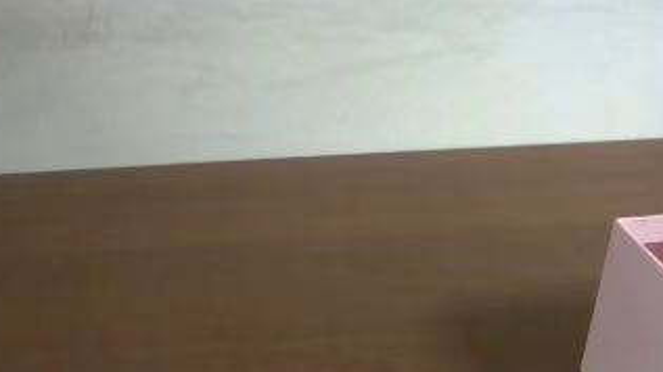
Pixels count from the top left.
Judge whether the point at (649, 55) lies more than 100 centimeters away from the camera. Return a boolean.
=> false
From where this photo was taken, how far away is the point at (300, 308), in cm?
=> about 41.6 centimeters
What's the camera's distance to the point at (103, 180), in cm?
=> about 59.0 centimeters
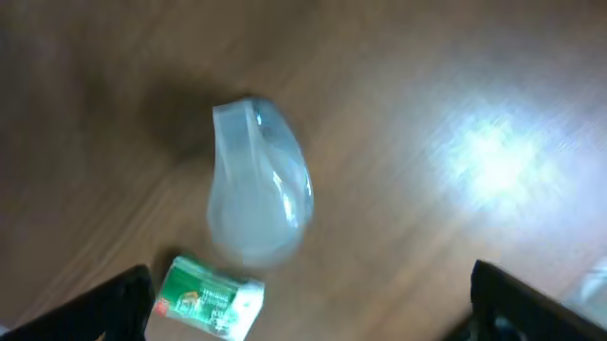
Judge whether the point at (321, 86) lies more than 36 centimeters away from the camera. Return a boolean.
=> false
From where this photo was taken, how far away is the point at (119, 171), in cm?
=> about 26.6 centimeters
What's the camera's distance to the point at (101, 147), in cm?
=> about 26.0 centimeters
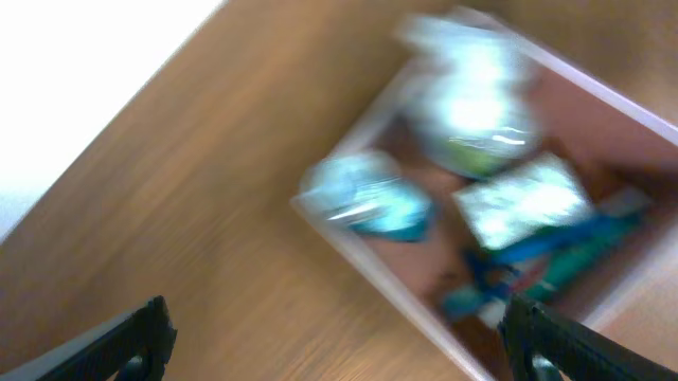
Judge whether the blurred blue-green sticks at (546, 253) lies more than 60 centimeters away from the camera. Return a boolean.
=> false
From where this photo was taken, how far away is the point at (61, 194), in cm?
=> about 43.3 centimeters
What's the camera's distance to the point at (266, 319), in cm?
=> about 33.9 centimeters
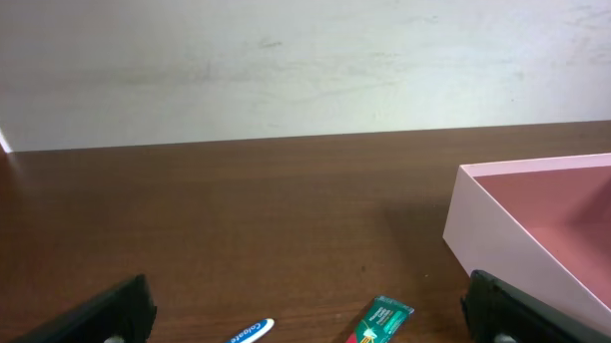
Judge whether the plain white wall at (292, 65) lies more than 34 centimeters away from the camera. Return a boolean.
=> true
From where this photo was taken, how far away is the point at (188, 131), in cm?
=> about 61.4 centimeters
What's the camera's distance to the point at (437, 187), in cm?
=> about 44.8 centimeters
